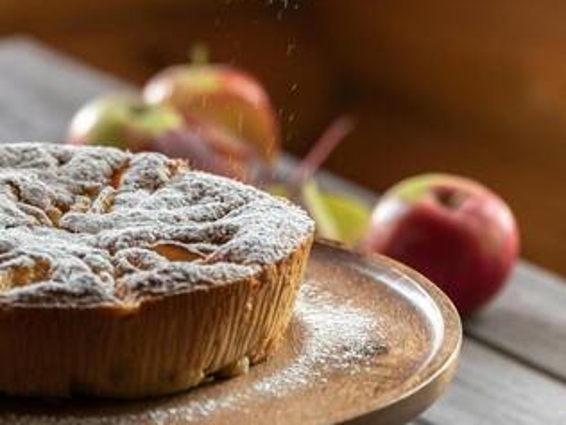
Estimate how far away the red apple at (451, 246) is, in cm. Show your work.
Opposite edges: (384, 193), (507, 282)
Real size ~ 7.5 cm
Size in the image = sqrt((507 - 384)**2 + (282 - 193)**2) = 152 px
Focal length ~ 2550 px
Depth = focal length * real size / size in the image = 2550 * 7.5 / 152 = 125.8 cm
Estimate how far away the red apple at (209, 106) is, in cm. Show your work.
Opposite edges: (146, 82), (279, 150)
Real size ~ 8.6 cm
Size in the image = sqrt((279 - 146)**2 + (150 - 82)**2) = 149 px
Depth = focal length * real size / size in the image = 2550 * 8.6 / 149 = 147.2 cm
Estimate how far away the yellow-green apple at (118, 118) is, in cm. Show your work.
Opposite edges: (74, 114), (183, 127)
Real size ~ 6.0 cm
Size in the image = sqrt((183 - 74)**2 + (127 - 114)**2) = 110 px
Depth = focal length * real size / size in the image = 2550 * 6.0 / 110 = 139.1 cm
